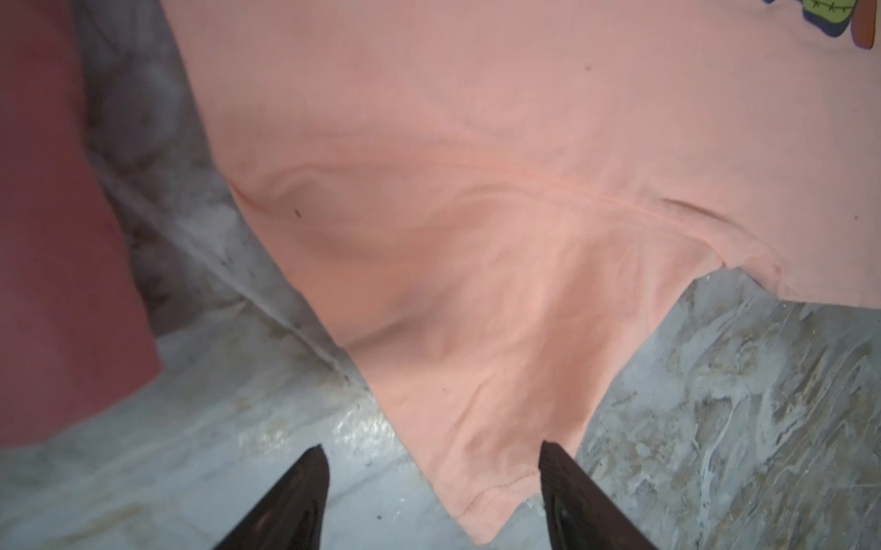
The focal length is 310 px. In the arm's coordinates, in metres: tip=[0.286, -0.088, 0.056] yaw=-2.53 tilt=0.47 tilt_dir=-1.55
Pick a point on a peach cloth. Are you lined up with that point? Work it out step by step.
Peach cloth: pixel (493, 170)
Where the gripper would land: (402, 398)
Error right in the picture ≈ 0.041 m
Error up in the picture ≈ 0.096 m
Picture right, in the arm's axes = (cos(yaw), sin(yaw)) = (cos(-2.53), sin(-2.53)) = (-0.819, -0.574)
Picture up, in the arm's axes = (-sin(yaw), cos(yaw)) = (0.574, -0.819)
Move = error right · picture right + error up · picture up = 0.041 · (-0.819, -0.574) + 0.096 · (0.574, -0.819) = (0.022, -0.102) m
Goal = tip + move = (0.286, -0.088) + (0.022, -0.102) = (0.308, -0.190) m
Length of the move = √(0.022² + (-0.102)²) = 0.104 m
Lined up (within 0.02 m)? 0.104 ≥ 0.02, so no
